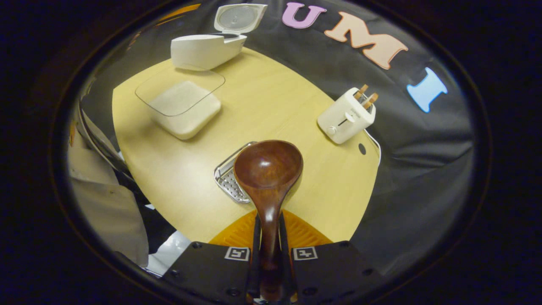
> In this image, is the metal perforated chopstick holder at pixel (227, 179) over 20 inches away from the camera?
no
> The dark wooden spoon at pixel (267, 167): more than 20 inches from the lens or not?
no
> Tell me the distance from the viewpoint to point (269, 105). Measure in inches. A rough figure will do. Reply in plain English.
That's 16 inches.
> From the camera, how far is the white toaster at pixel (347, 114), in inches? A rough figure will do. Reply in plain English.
Close to 12 inches.
